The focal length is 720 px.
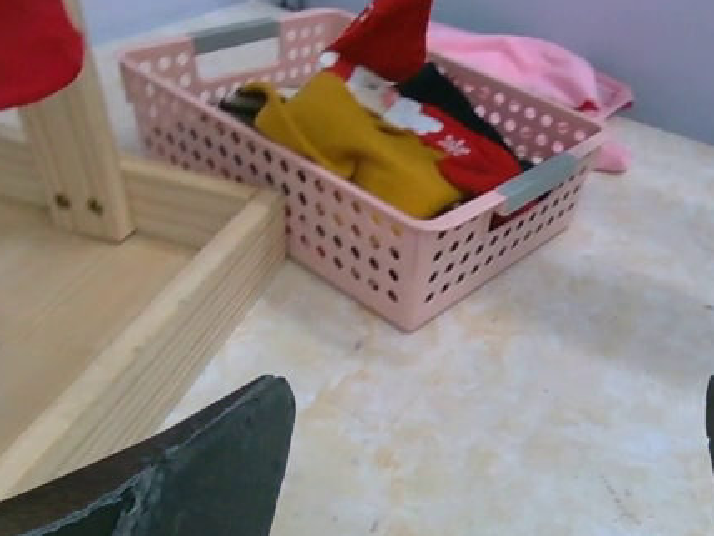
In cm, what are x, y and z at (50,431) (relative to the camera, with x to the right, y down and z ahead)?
(-11.6, 6.4, 30.0)

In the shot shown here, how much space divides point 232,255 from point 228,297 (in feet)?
0.080

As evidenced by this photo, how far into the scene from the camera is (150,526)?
95mm

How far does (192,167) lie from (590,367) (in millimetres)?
300

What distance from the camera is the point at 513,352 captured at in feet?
1.393

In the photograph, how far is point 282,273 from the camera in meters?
0.478

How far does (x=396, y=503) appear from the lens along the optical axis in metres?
0.336

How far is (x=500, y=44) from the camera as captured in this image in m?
0.710

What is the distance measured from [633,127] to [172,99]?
1.464 ft

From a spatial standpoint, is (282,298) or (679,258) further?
(679,258)

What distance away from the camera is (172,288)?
376mm

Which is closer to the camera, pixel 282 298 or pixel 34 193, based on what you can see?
pixel 282 298

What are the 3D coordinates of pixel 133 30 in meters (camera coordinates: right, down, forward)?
(-0.224, -0.244, 0.810)

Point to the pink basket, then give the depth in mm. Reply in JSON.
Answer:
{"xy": [395, 243], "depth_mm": 400}

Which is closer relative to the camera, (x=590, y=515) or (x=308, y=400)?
(x=590, y=515)

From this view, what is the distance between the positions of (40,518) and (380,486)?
0.277 m

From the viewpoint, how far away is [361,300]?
0.448 m

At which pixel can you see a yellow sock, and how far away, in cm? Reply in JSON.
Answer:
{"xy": [353, 135], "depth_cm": 43.1}

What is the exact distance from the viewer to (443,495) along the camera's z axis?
1.115ft
